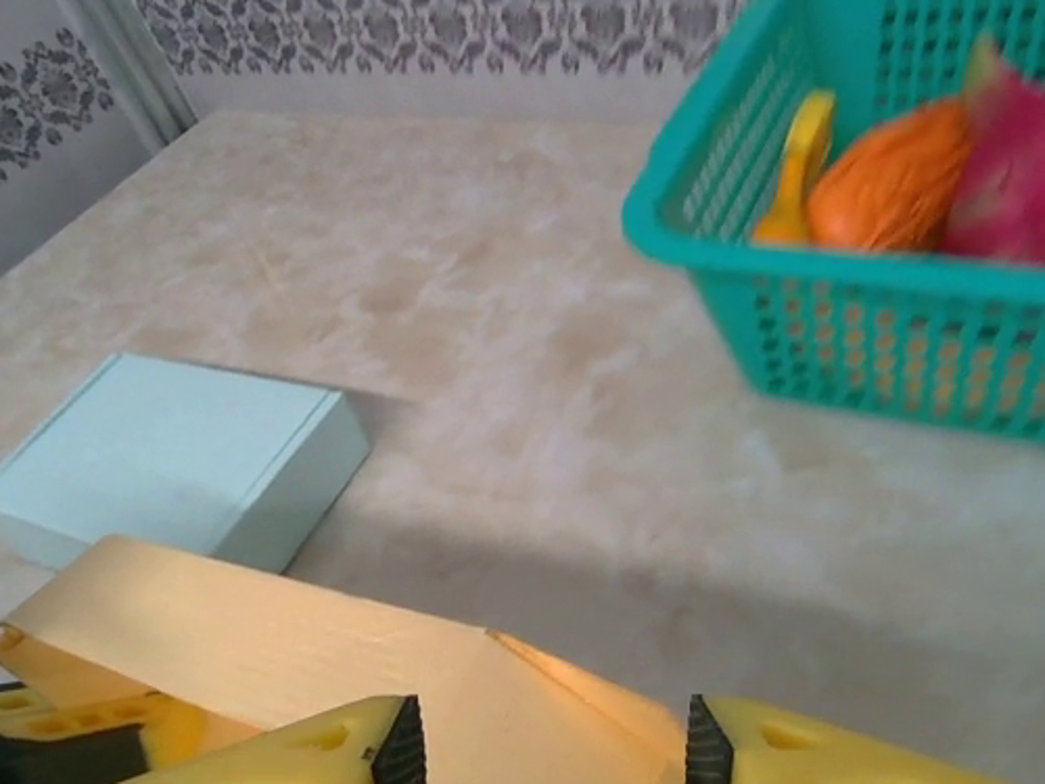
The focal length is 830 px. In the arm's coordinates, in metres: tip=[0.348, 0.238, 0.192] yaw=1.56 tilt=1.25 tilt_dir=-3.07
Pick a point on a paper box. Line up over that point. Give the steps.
Paper box: at (554, 764)
Spot straight below the gripper: below the image
Gap right in the image: about -0.015 m
Gap up in the image: about 0.023 m
Image right, in the arm's axes = (cos(yaw), sin(yaw)) = (cos(1.56), sin(1.56)) = (0.011, 1.000)
Image up, in the arm's axes = (-sin(yaw), cos(yaw)) = (-1.000, 0.011)
Move = gap right * image right + gap up * image up = -0.015 * (0.011, 1.000) + 0.023 * (-1.000, 0.011) = (-0.023, -0.015) m
Goal = tip + move = (0.348, 0.238) + (-0.023, -0.015) = (0.325, 0.223) m
Length of the move = sqrt((-0.023)^2 + (-0.015)^2) = 0.027 m
Lined up before moving (within 0.02 m)? 0.027 >= 0.02, so no
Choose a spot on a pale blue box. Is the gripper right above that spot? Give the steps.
Pale blue box: at (210, 460)
Spot straight below the gripper: below the image
Gap right in the image: about -0.184 m
Gap up in the image: about 0.199 m
Image right, in the arm's axes = (cos(yaw), sin(yaw)) = (cos(1.56), sin(1.56)) = (0.011, 1.000)
Image up, in the arm's axes = (-sin(yaw), cos(yaw)) = (-1.000, 0.011)
Move = gap right * image right + gap up * image up = -0.184 * (0.011, 1.000) + 0.199 * (-1.000, 0.011) = (-0.201, -0.182) m
Goal = tip + move = (0.348, 0.238) + (-0.201, -0.182) = (0.147, 0.056) m
Length of the move = sqrt((-0.201)^2 + (-0.182)^2) = 0.271 m
Lined up (within 0.02 m)? 0.271 >= 0.02, so no
